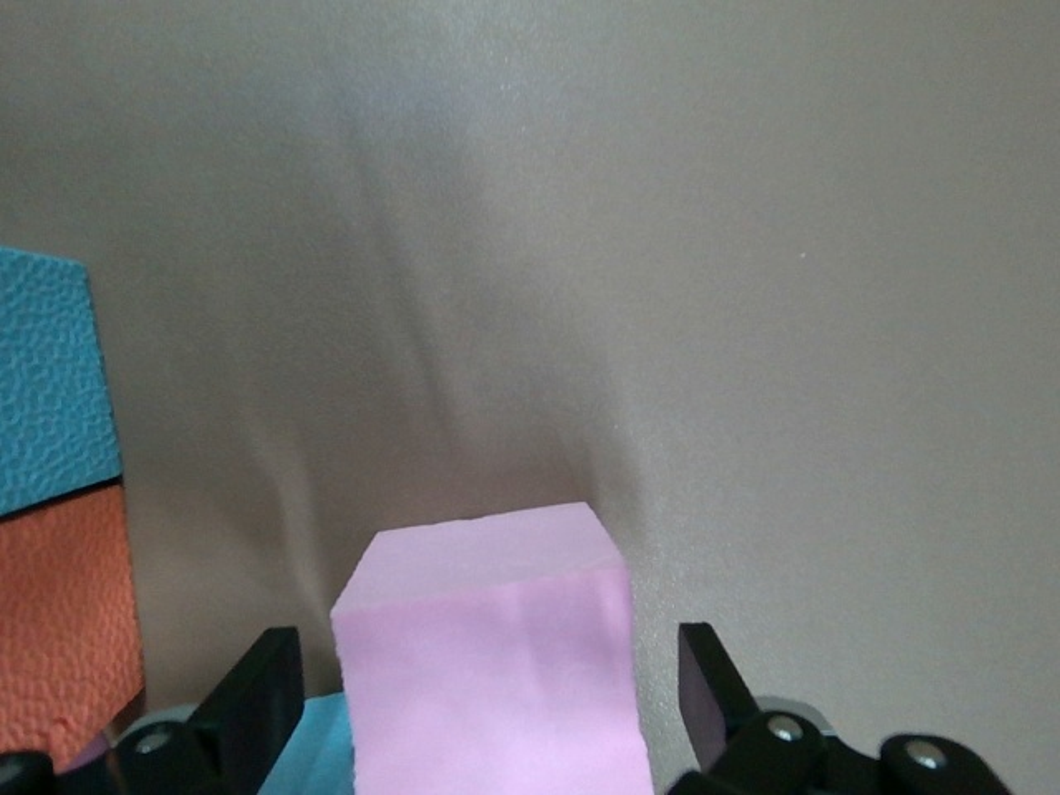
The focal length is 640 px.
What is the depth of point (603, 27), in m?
0.186
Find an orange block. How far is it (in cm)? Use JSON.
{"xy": [57, 630], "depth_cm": 14.9}
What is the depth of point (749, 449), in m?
0.197
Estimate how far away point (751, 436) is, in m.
0.197
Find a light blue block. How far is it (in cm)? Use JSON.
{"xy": [50, 381], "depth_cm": 15.6}
